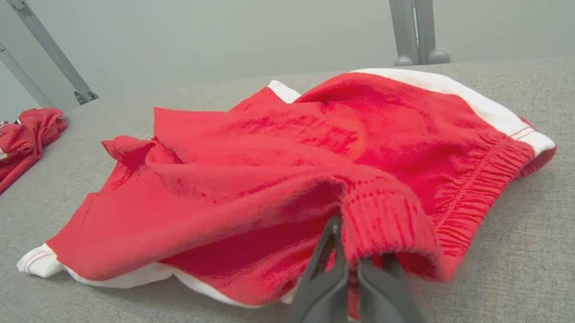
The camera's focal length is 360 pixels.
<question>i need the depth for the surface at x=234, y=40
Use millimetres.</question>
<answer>The camera is 829 mm from the surface at x=234, y=40.</answer>
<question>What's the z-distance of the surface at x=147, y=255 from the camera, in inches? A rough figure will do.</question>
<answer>The depth is 8 in.</answer>
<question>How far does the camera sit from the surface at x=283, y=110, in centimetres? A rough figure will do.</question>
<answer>Looks like 28 cm.</answer>
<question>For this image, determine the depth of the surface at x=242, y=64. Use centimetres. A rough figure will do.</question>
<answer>Its depth is about 86 cm.</answer>
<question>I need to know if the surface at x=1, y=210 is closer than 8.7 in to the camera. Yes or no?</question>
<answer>no</answer>
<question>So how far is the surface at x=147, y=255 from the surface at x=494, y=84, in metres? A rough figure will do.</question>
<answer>approx 0.29 m</answer>
